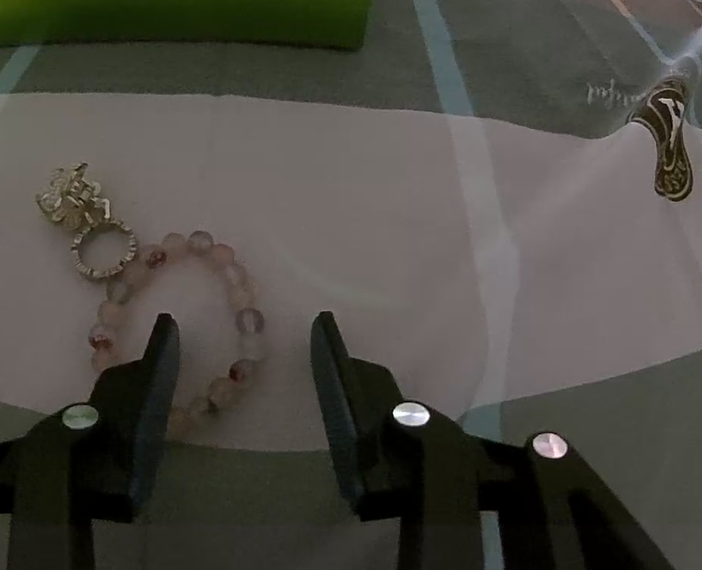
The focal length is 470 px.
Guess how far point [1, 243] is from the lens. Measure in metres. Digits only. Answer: 0.127
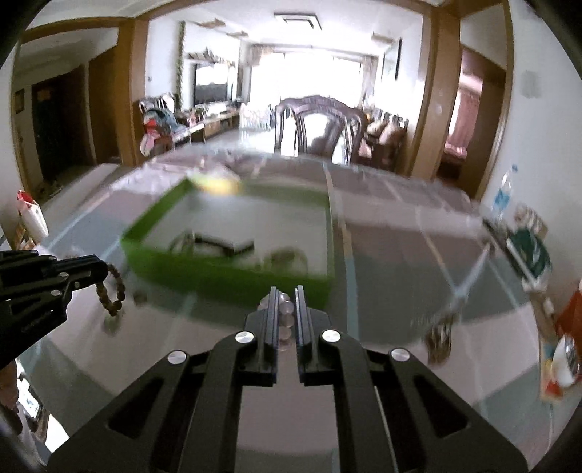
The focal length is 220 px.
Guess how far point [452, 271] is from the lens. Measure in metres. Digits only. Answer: 0.352
